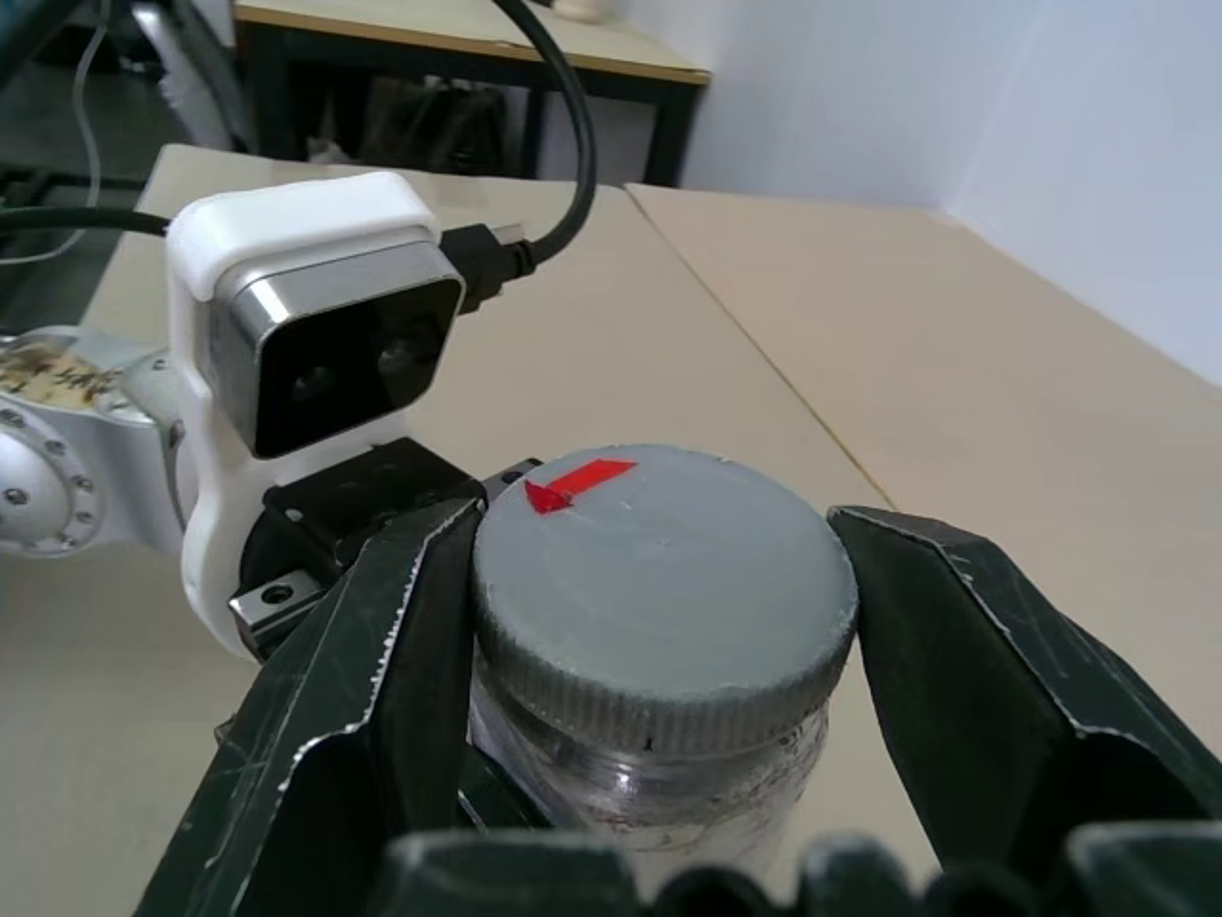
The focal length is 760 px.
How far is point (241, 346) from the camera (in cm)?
11.7
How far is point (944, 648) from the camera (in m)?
0.074
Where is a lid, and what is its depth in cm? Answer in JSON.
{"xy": [669, 612], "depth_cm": 8.4}
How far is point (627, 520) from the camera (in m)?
0.096
